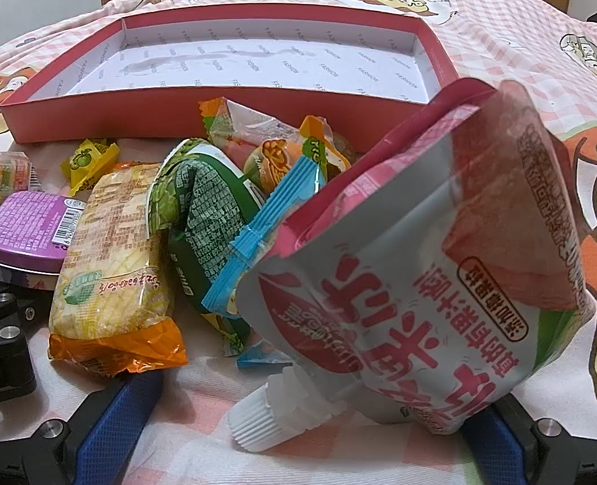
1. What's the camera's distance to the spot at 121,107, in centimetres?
15.1 cm
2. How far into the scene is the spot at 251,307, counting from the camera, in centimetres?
6.5 cm
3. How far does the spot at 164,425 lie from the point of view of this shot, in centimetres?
8.0 cm
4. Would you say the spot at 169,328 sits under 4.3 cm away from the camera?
no
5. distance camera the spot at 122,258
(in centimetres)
9.6 cm
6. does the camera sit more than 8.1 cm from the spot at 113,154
yes
